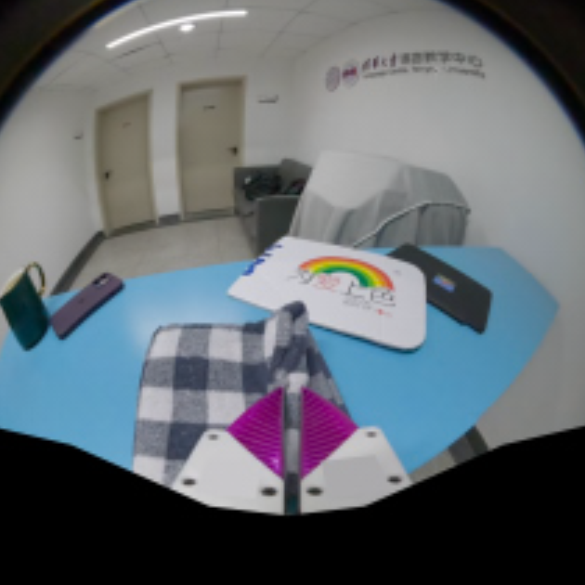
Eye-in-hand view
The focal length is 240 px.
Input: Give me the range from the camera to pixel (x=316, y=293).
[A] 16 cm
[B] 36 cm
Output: B
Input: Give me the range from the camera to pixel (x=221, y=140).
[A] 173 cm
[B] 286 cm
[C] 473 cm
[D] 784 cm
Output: B
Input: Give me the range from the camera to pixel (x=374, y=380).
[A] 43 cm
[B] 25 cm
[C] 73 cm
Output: B
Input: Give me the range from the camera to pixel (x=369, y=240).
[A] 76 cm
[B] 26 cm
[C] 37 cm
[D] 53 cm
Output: A
